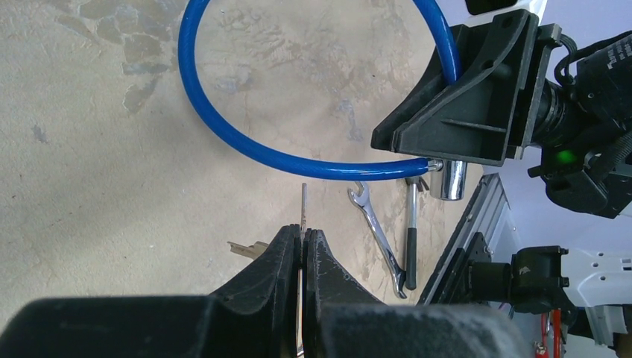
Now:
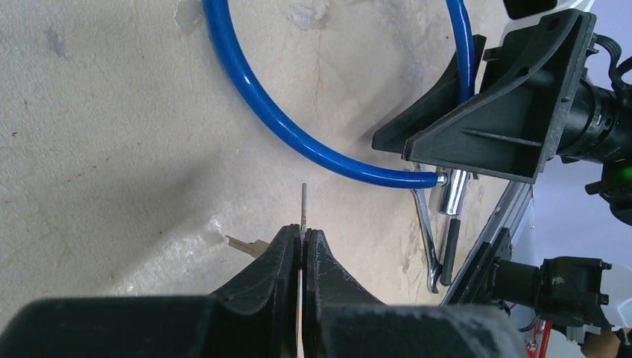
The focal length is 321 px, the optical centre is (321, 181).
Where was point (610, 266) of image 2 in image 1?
[567, 251]
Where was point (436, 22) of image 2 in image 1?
[359, 66]
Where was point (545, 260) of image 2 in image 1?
[513, 255]
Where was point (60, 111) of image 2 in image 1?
[44, 178]
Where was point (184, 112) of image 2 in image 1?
[136, 167]
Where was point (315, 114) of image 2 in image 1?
hidden
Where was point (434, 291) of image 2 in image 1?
[402, 296]
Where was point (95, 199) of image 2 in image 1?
[72, 236]
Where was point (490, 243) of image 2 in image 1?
[463, 248]
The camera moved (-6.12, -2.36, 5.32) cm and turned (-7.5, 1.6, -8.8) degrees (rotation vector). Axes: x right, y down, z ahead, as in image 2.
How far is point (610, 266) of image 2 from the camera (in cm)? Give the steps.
Match in image 1: (567, 251)
Lens distortion: small
Corrected for the turn = (567, 251) rotated by (7.5, -1.6, 8.8) degrees = (537, 241)
Parallax in x = 537 - 610 = -73 px
Pixels from centre = 537 - 321 = 216 px
Depth = (focal length × move right - pixels from centre × move ahead) / parallax = (321 × (-6.12) - 216 × 5.32) / (-73) = (-1964.52 - 1149.12) / (-73) = -3113.64 / (-73) = 42.7 cm
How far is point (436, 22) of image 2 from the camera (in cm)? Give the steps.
Match in image 1: (359, 66)
Lens distortion: small
Corrected for the turn = (359, 66) rotated by (7.5, -1.6, 8.8) degrees = (373, 24)
Parallax in x = 373 - 436 = -63 px
Pixels from centre = 373 - 321 = 52 px
Depth = (focal length × move right - pixels from centre × move ahead) / parallax = (321 × (-6.12) - 52 × 5.32) / (-63) = (-1964.52 - 276.64) / (-63) = -2241.16 / (-63) = 35.6 cm
